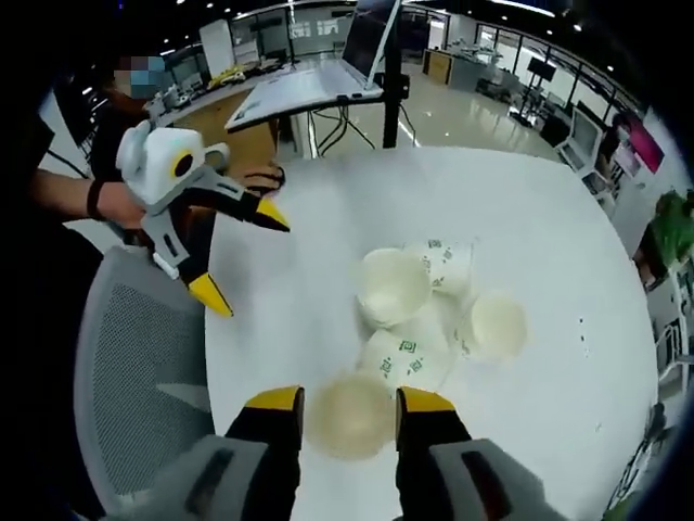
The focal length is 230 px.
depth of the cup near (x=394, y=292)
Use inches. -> 8.3 inches.
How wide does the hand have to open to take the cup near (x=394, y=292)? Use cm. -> 7.1 centimetres.
